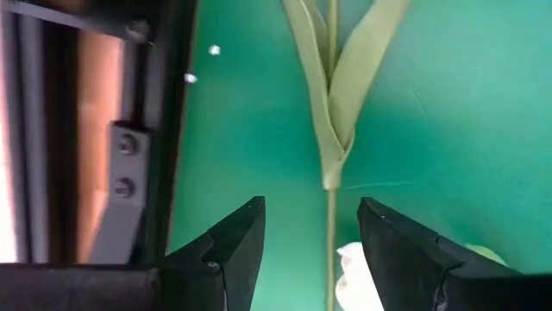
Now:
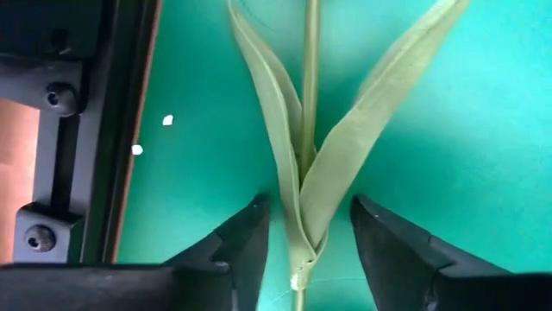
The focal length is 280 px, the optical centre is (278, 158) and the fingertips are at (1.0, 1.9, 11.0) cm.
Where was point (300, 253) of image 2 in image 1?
[331, 154]
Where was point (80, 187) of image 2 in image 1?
[153, 107]
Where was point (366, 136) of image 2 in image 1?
[380, 36]
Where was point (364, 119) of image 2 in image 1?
[378, 23]
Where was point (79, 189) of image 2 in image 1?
[152, 109]
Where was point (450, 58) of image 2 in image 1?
out of view
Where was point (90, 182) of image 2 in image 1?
[160, 103]
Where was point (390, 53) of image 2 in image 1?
out of view
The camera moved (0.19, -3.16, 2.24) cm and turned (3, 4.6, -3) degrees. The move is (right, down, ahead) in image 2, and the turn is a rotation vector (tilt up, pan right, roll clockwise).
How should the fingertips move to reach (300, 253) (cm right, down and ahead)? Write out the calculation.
Match in image 1: (331, 154)
Lens distortion: small
Without the rotation = (331, 154) rotated by (-3, -4.6, 3) degrees = (308, 171)
Disparity in y = 171 − 253 = -82 px
Pixels from centre = 171 − 158 = 13 px
Depth = (focal length × move down − pixels from centre × move ahead) / disparity = (280 × (-3.16) − 13 × 2.24) / (-82) = (-884.8 − 29.12) / (-82) = -913.92 / (-82) = 11.1 cm
Right of the camera = (x − centre x) × depth / focal length = (300 − 278) × 11.1 / 280 = 0.9 cm
Down from the camera = (y − centre y) × depth / focal length = (253 − 158) × 11.1 / 280 = 3.8 cm
From the fingertips = (right, down, depth) − fingertips = (0.9, 3.8, 11.1) − (1.0, 1.9, 11.0) = (-0.1, 1.9, 0.1) cm
Would closing now pinch that exact spot? no
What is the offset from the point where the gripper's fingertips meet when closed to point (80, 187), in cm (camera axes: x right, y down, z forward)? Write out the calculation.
Match in image 1: (153, 107)
Lens distortion: small
Without the rotation = (153, 107) rotated by (-3, -4.6, 3) degrees = (129, 113)
Disparity in y = 113 − 187 = -74 px
Pixels from centre = 113 − 158 = -45 px
Depth = (focal length × move down − pixels from centre × move ahead) / disparity = (280 × (-3.16) − (-45) × 2.24) / (-74) = (-884.8 − (-100.8)) / (-74) = -784 / (-74) = 10.6 cm
Right of the camera = (x − centre x) × depth / focal length = (80 − 278) × 10.6 / 280 = -7.5 cm
Down from the camera = (y − centre y) × depth / focal length = (187 − 158) × 10.6 / 280 = 1.1 cm
From the fingertips = (right, down, depth) − fingertips = (-7.5, 1.1, 10.6) − (1.0, 1.9, 11.0) = (-8.5, -0.8, -0.4) cm
Would closing now pinch that exact spot? no
